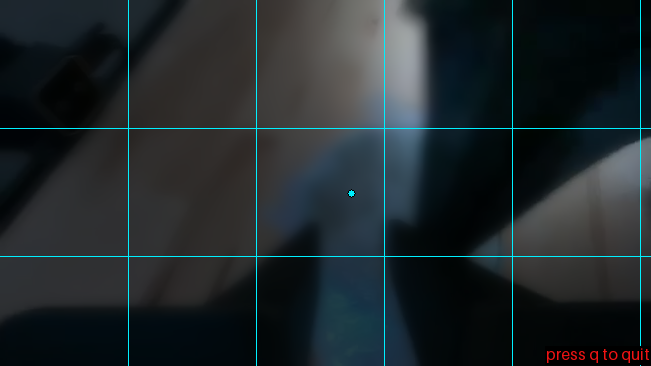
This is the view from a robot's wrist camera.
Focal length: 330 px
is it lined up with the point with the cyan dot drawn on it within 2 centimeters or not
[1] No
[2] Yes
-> 1
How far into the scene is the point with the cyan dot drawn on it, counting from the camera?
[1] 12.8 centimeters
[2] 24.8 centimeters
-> 2
